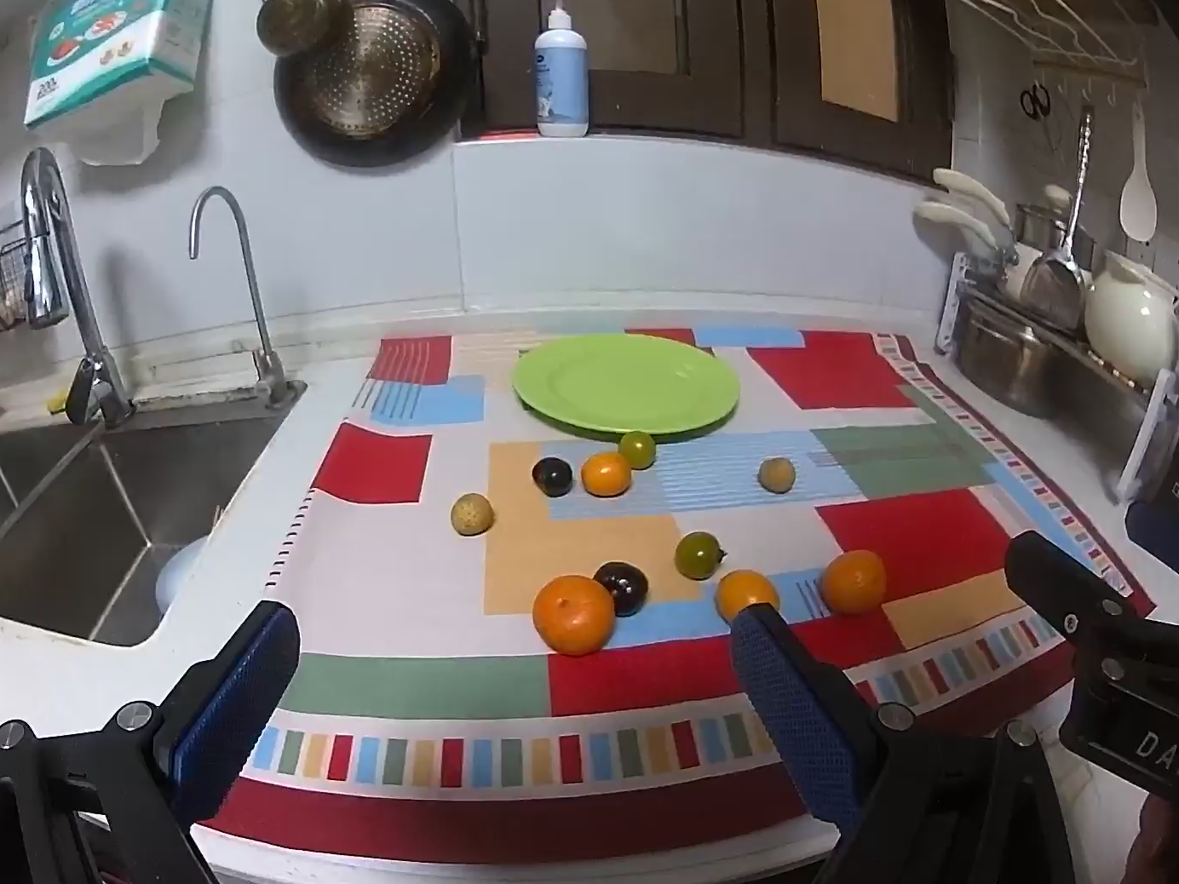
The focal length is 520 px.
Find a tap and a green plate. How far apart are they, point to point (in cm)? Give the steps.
Tap: at (267, 361), depth ~ 52.9 cm
Green plate: at (607, 381), depth ~ 50.6 cm
Gap in the image plane ~ 36.7 cm
Depth gap = 52.9 - 50.6 = 2.3 cm
Straight-line distance = sqrt(gap in the image plane**2 + depth gap**2) = sqrt(36.7**2 + 2.3**2) = 36.8 cm
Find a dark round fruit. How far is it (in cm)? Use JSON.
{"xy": [627, 584], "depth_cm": 26.4}
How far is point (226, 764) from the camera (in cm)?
6.7
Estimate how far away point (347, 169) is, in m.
0.50
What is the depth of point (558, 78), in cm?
45.9
